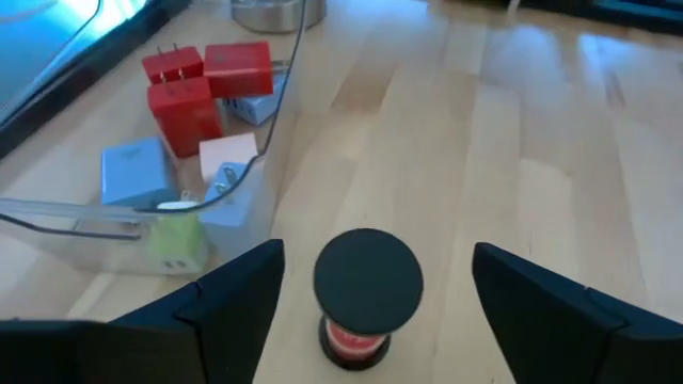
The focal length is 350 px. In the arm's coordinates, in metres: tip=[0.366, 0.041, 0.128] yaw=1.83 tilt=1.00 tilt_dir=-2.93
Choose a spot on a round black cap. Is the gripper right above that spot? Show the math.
Round black cap: at (368, 272)
Going straight down, the gripper lands at: (364, 297)
Gap right in the image ≈ 0.002 m
Gap up in the image ≈ 0.011 m
Image right, in the arm's axes = (cos(yaw), sin(yaw)) = (cos(1.83), sin(1.83)) = (-0.256, 0.967)
Image up, in the arm's axes = (-sin(yaw), cos(yaw)) = (-0.967, -0.256)
Move = gap right * image right + gap up * image up = 0.002 * (-0.256, 0.967) + 0.011 * (-0.967, -0.256) = (-0.011, -0.001) m
Goal = tip + move = (0.366, 0.041) + (-0.011, -0.001) = (0.355, 0.040) m
Length of the move = sqrt((-0.011)^2 + (-0.001)^2) = 0.011 m
Lined up (within 0.02 m)? 0.011 < 0.02, so yes
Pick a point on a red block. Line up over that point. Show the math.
Red block: at (184, 110)
Going straight down, the gripper lands at: (364, 297)
Gap right in the image ≈ -0.129 m
Gap up in the image ≈ 0.160 m
Image right, in the arm's axes = (cos(yaw), sin(yaw)) = (cos(1.83), sin(1.83)) = (-0.256, 0.967)
Image up, in the arm's axes = (-sin(yaw), cos(yaw)) = (-0.967, -0.256)
Move = gap right * image right + gap up * image up = -0.129 * (-0.256, 0.967) + 0.160 * (-0.967, -0.256) = (-0.122, -0.166) m
Goal = tip + move = (0.366, 0.041) + (-0.122, -0.166) = (0.244, -0.125) m
Length of the move = sqrt((-0.122)^2 + (-0.166)^2) = 0.206 m
Lined up to begin with (within 0.02 m)? 0.206 >= 0.02, so no
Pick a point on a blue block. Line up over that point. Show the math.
Blue block: at (139, 180)
Going straight down, the gripper lands at: (364, 297)
Gap right in the image ≈ -0.152 m
Gap up in the image ≈ 0.108 m
Image right, in the arm's axes = (cos(yaw), sin(yaw)) = (cos(1.83), sin(1.83)) = (-0.256, 0.967)
Image up, in the arm's axes = (-sin(yaw), cos(yaw)) = (-0.967, -0.256)
Move = gap right * image right + gap up * image up = -0.152 * (-0.256, 0.967) + 0.108 * (-0.967, -0.256) = (-0.066, -0.175) m
Goal = tip + move = (0.366, 0.041) + (-0.066, -0.175) = (0.300, -0.134) m
Length of the move = sqrt((-0.066)^2 + (-0.175)^2) = 0.187 m
Lined up to begin with (within 0.02 m)? 0.187 >= 0.02, so no
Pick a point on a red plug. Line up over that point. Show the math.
Red plug: at (172, 65)
Going straight down, the gripper lands at: (364, 297)
Gap right in the image ≈ -0.149 m
Gap up in the image ≈ 0.204 m
Image right, in the arm's axes = (cos(yaw), sin(yaw)) = (cos(1.83), sin(1.83)) = (-0.256, 0.967)
Image up, in the arm's axes = (-sin(yaw), cos(yaw)) = (-0.967, -0.256)
Move = gap right * image right + gap up * image up = -0.149 * (-0.256, 0.967) + 0.204 * (-0.967, -0.256) = (-0.159, -0.196) m
Goal = tip + move = (0.366, 0.041) + (-0.159, -0.196) = (0.207, -0.155) m
Length of the move = sqrt((-0.159)^2 + (-0.196)^2) = 0.252 m
Lined up to begin with (within 0.02 m)? 0.252 >= 0.02, so no
